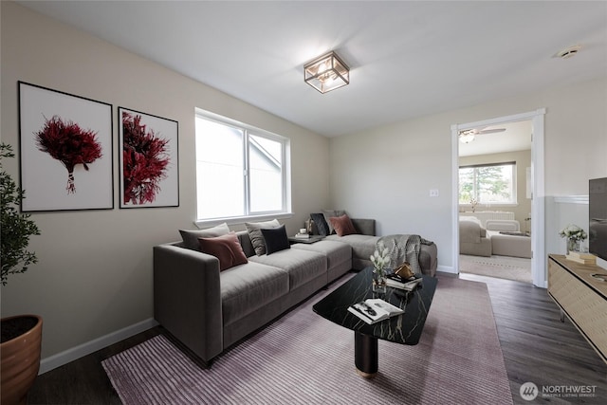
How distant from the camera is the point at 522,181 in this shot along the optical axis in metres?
6.19

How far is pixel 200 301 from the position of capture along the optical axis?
1.58m

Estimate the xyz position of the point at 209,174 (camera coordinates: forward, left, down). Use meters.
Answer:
(2.84, 1.19, -0.35)

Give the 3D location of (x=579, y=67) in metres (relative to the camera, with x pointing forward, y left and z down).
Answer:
(2.36, -2.88, -1.41)

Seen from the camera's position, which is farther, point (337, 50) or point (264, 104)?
point (264, 104)

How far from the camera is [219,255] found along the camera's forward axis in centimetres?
214

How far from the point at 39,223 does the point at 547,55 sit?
4.47 meters

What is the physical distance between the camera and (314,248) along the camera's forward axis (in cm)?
298

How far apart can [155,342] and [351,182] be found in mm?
3855

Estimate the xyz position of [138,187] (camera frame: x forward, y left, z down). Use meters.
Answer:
(2.08, 1.52, -0.14)

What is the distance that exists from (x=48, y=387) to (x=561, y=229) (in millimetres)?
5007

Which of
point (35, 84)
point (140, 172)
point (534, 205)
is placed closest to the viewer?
point (35, 84)

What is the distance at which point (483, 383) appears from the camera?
4.59 feet

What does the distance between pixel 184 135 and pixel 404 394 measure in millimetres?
2876

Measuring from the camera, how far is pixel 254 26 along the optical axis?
174cm

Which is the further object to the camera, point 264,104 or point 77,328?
point 264,104

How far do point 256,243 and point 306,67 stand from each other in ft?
6.51

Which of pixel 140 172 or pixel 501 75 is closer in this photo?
pixel 140 172

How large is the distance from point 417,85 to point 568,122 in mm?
1920

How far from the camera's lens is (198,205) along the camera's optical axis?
2715 mm

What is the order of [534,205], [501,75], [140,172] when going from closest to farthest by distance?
[140,172] < [501,75] < [534,205]

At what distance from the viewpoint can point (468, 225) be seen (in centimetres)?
439

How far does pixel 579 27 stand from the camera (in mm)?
1789
